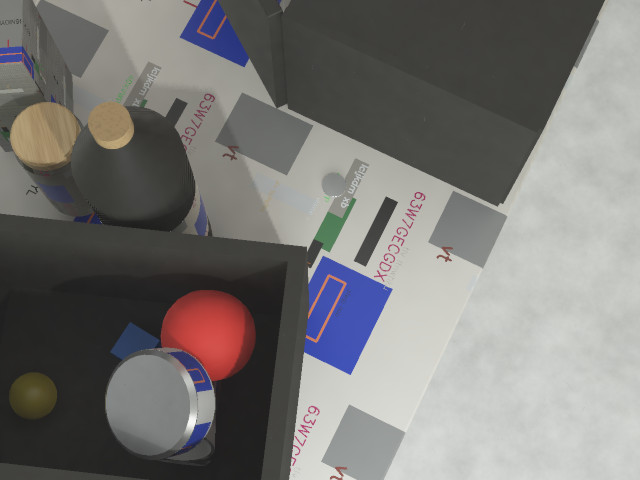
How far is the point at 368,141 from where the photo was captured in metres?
1.09

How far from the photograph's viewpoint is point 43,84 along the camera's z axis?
0.98 meters

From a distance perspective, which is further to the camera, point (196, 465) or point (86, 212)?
point (86, 212)

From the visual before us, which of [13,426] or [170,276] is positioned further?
[13,426]

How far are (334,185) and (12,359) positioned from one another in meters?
0.35

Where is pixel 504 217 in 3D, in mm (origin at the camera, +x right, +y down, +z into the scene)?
(181, -22, 1085)

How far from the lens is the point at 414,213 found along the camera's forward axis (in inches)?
42.77

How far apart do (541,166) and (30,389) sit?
1.00 meters

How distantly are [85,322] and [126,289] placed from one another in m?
0.07

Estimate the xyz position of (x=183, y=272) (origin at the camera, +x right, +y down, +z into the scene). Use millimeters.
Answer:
(-114, 27, 923)

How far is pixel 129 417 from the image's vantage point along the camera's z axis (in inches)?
33.69

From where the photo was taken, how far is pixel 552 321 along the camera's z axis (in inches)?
66.08

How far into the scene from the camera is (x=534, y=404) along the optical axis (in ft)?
5.40

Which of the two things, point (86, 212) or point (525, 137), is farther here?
point (86, 212)

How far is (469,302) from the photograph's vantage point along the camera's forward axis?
1.69 meters

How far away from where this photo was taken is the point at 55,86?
40.72 inches

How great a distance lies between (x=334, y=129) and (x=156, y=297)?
9.65 inches
